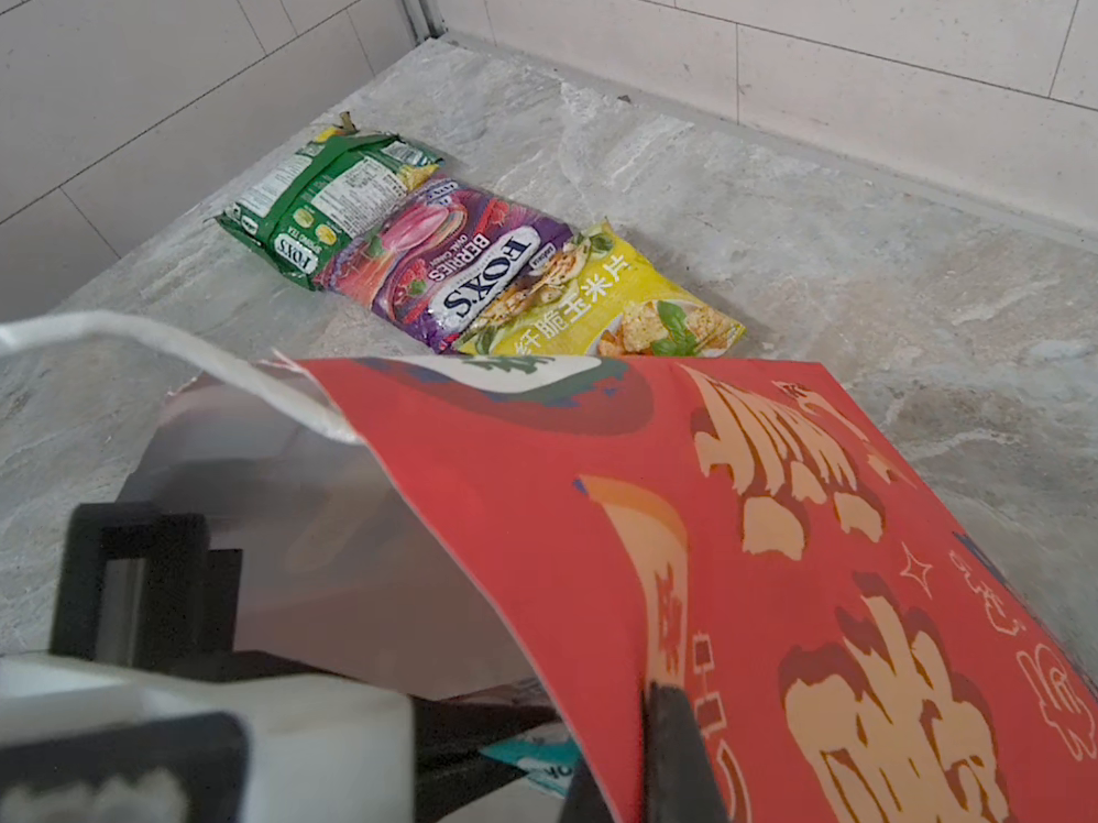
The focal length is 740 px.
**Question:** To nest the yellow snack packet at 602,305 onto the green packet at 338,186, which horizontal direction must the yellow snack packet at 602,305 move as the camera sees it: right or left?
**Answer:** Left.

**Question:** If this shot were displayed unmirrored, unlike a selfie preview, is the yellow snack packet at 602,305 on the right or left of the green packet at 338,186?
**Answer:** Right.

